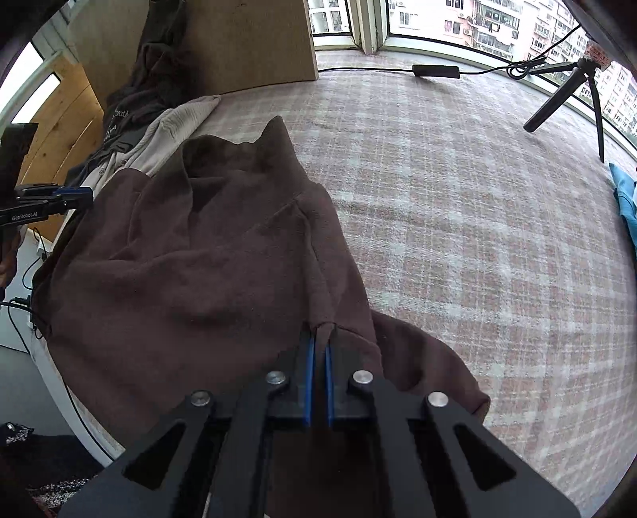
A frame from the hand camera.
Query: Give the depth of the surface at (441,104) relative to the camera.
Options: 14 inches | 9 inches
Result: 9 inches
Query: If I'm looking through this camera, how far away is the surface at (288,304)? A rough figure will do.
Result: 5 inches
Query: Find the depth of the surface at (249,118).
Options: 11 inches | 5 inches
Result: 11 inches
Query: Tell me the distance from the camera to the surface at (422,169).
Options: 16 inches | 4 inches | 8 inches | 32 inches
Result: 8 inches
